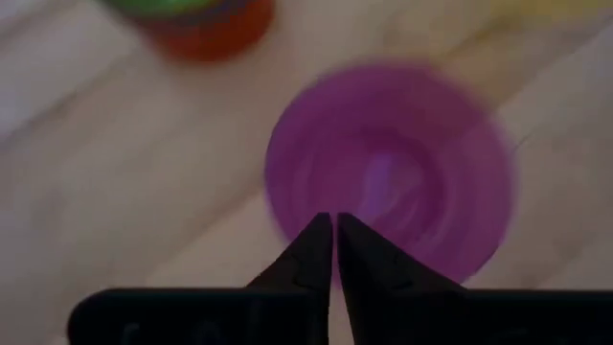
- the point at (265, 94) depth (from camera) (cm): 22.4
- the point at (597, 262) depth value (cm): 19.6
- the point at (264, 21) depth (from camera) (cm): 23.5
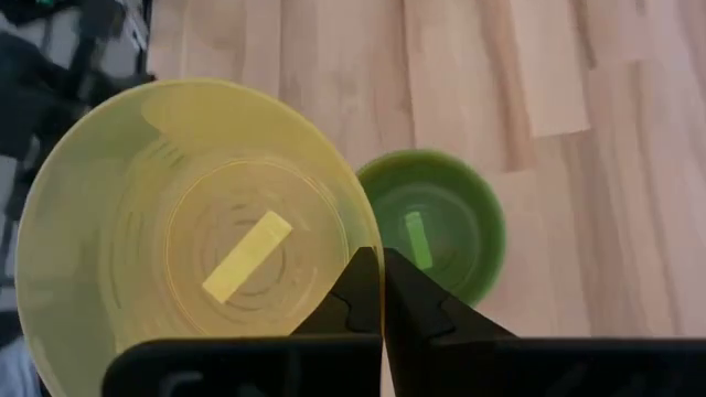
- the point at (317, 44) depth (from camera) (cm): 38.1
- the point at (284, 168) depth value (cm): 14.5
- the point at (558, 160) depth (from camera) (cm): 27.5
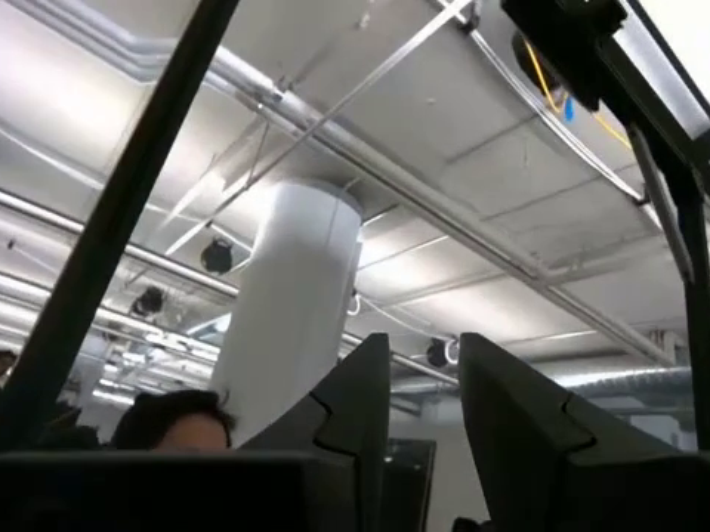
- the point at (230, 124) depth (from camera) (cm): 292.8
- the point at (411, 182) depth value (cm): 289.8
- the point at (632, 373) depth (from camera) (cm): 437.6
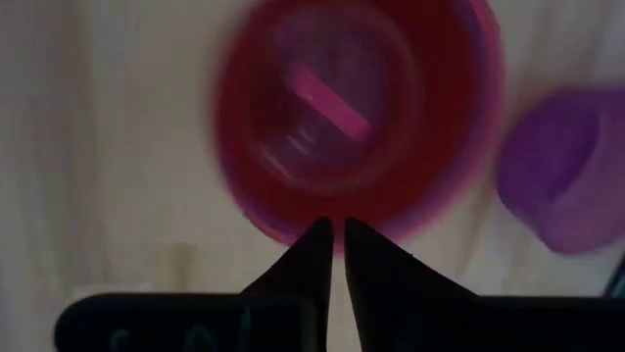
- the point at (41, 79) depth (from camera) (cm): 14.0
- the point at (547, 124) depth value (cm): 22.2
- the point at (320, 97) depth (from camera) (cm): 17.3
